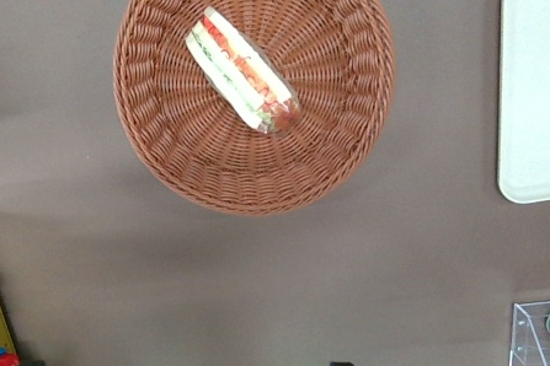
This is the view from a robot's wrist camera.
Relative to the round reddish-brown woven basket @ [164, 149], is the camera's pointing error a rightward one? yes
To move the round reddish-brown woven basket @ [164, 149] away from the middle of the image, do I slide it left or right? left
